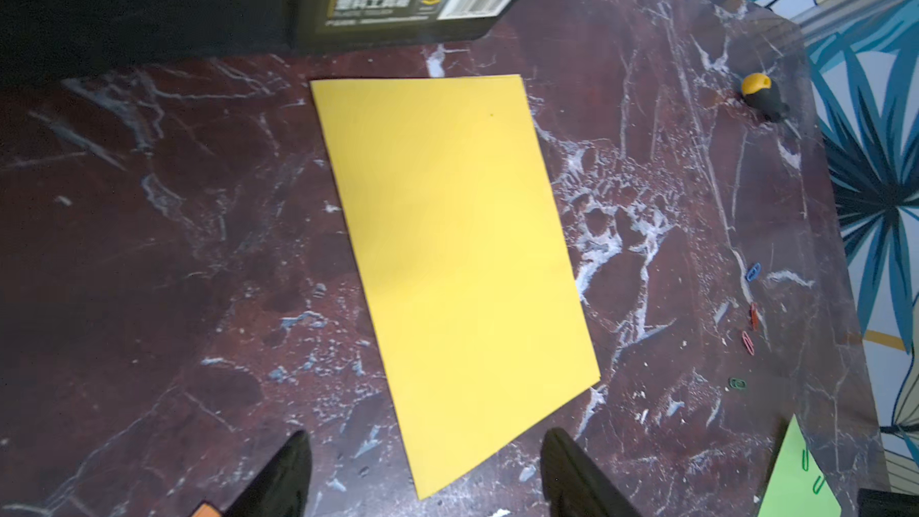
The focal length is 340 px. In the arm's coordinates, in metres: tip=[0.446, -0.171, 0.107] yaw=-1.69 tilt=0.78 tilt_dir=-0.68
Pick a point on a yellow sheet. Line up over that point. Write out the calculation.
Yellow sheet: pixel (454, 261)
Going straight down, the gripper lands at: (347, 383)
Error right in the picture ~ 0.060 m
Error up in the picture ~ 0.060 m
Picture right, in the arm's axes = (cos(yaw), sin(yaw)) = (cos(-1.69), sin(-1.69)) = (-0.119, -0.993)
Picture up, in the arm's axes = (-sin(yaw), cos(yaw)) = (0.993, -0.119)
Move = error right * picture right + error up * picture up = 0.060 * (-0.119, -0.993) + 0.060 * (0.993, -0.119) = (0.052, -0.067) m
New position = tip + move = (0.446, -0.171) + (0.052, -0.067) = (0.498, -0.238) m
Length of the move = sqrt(0.052**2 + (-0.067)**2) = 0.085 m
Lined up to begin with (within 0.02 m)? 0.085 >= 0.02, so no
